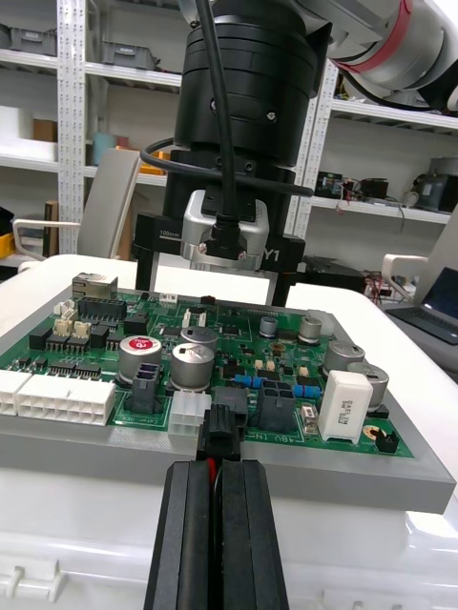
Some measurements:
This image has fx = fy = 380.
With col = 1 - int(2 * x / width), which index would the white block at [346, 405] get, column 1 or column 0? Answer: Column 0
If this photo were mirrored left-to-right, would the white socket at [190, 411] then appear to the left of the white block at [346, 405]? Answer: No
